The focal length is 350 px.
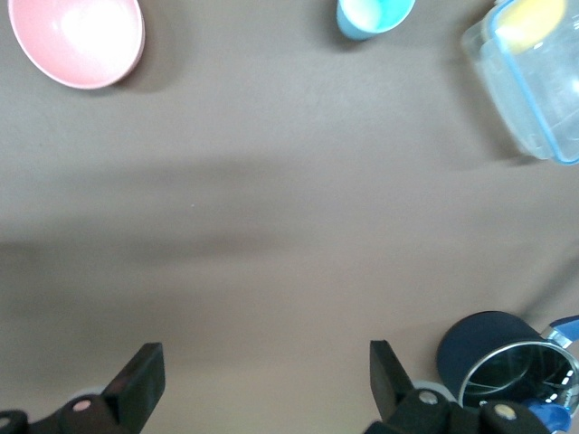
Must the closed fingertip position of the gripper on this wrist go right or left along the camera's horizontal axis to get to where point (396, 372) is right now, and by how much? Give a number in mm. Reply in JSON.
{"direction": "right", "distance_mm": 47}

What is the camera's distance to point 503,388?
1.772 feet

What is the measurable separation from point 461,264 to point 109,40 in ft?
1.82

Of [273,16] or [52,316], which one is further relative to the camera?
[52,316]

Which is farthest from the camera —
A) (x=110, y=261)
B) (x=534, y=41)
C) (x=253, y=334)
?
(x=253, y=334)

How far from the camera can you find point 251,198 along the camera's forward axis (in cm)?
47.9

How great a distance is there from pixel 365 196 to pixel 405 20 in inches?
8.78

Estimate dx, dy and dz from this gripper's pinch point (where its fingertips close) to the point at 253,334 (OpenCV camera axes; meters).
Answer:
(-0.047, 0.117, 0.370)

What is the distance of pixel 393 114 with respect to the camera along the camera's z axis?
0.45 m

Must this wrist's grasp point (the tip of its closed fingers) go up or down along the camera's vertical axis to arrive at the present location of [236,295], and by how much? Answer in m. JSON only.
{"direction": "down", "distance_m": 0.054}

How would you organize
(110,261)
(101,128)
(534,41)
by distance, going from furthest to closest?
(110,261)
(101,128)
(534,41)

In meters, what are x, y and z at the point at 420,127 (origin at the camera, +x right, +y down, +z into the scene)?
(0.169, -0.120, 0.458)

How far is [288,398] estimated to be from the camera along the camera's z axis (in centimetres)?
56.7

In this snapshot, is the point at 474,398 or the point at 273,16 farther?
the point at 474,398

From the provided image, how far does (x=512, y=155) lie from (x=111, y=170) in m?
0.54

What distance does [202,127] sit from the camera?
1.484 feet

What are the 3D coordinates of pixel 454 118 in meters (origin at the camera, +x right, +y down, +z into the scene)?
(0.213, -0.130, 0.456)

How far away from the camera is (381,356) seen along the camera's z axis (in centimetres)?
13.2

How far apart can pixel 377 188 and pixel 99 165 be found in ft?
1.23

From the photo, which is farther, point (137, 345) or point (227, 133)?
point (137, 345)

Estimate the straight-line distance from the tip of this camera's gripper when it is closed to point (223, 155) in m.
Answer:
0.34

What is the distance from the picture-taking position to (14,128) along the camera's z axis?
1.469 ft

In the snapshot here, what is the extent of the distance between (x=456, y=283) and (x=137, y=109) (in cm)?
50.6

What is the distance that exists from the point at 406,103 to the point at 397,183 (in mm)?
104

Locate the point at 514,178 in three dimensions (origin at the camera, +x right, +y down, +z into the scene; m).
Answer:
(0.307, -0.055, 0.478)

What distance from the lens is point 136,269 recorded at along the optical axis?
19.79 inches

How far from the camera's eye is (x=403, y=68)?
0.44 meters
